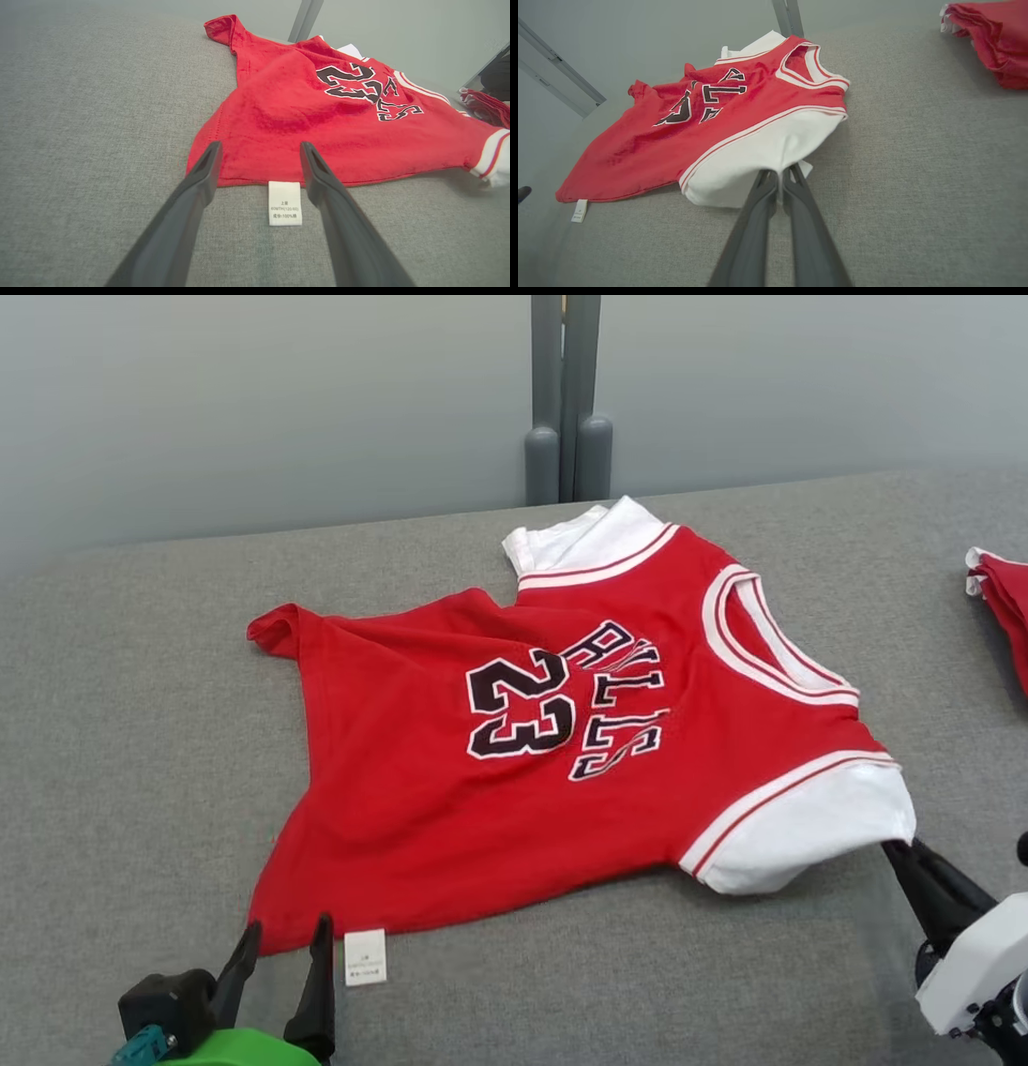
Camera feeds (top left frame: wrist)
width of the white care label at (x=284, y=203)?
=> 0.026 meters.
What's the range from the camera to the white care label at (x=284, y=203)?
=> 0.146 meters.
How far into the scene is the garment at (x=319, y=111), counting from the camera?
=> 0.204 meters.
